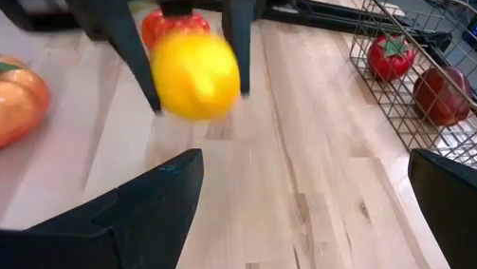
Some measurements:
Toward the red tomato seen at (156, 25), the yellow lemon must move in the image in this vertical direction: up.
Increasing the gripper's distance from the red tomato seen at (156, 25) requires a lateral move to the right.
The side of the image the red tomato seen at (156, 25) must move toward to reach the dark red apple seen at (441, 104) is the right.
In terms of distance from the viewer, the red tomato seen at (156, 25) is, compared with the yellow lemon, farther.
